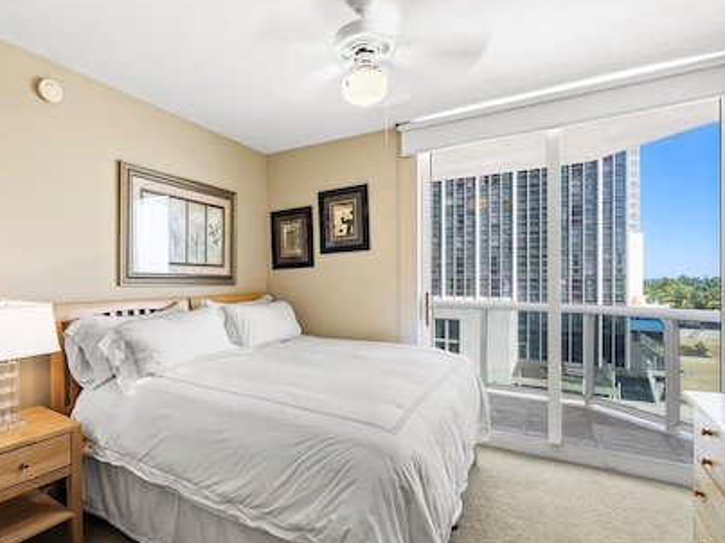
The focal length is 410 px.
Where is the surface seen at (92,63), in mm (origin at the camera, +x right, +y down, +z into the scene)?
(-1588, -1207, 2220)

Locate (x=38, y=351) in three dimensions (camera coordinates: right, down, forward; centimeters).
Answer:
(-142, 35, 158)

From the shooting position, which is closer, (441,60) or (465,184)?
(441,60)

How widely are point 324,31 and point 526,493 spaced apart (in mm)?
2825

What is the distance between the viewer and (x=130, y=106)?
2606 mm

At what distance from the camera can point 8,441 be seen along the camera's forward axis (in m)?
1.47

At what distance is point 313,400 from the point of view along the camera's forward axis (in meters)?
1.68

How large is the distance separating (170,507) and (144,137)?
2340 millimetres

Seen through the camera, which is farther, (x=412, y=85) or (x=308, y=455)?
(x=412, y=85)

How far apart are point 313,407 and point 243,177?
8.72ft

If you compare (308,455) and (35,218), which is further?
(35,218)

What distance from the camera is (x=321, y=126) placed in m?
3.38

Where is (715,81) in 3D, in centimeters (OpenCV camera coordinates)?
(198, -108, 270)

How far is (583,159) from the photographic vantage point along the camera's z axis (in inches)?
131

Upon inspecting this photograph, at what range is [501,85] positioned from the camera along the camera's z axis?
2.83m

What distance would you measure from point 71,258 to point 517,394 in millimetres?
3928

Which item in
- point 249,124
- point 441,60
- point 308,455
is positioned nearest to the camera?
point 308,455

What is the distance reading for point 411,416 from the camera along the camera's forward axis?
63.6 inches

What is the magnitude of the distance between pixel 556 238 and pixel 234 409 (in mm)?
2525

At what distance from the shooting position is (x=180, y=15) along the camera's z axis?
6.14 ft

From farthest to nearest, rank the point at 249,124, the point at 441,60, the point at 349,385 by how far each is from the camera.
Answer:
the point at 249,124, the point at 441,60, the point at 349,385

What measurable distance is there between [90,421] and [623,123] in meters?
3.82

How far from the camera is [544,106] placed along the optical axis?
3.03m
